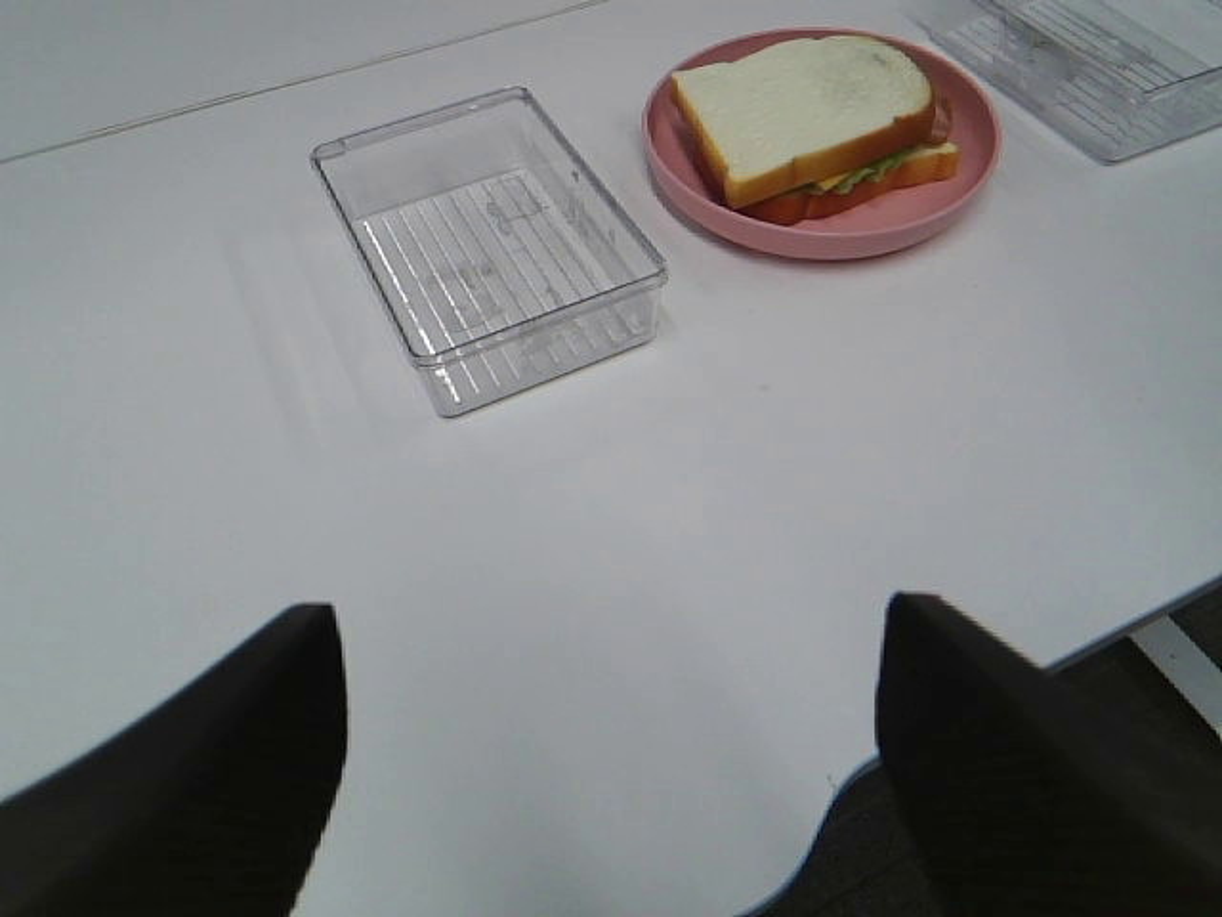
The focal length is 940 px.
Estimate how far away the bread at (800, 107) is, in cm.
55.7
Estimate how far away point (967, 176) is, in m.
0.552
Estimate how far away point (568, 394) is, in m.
0.475
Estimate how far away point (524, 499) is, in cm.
43.4
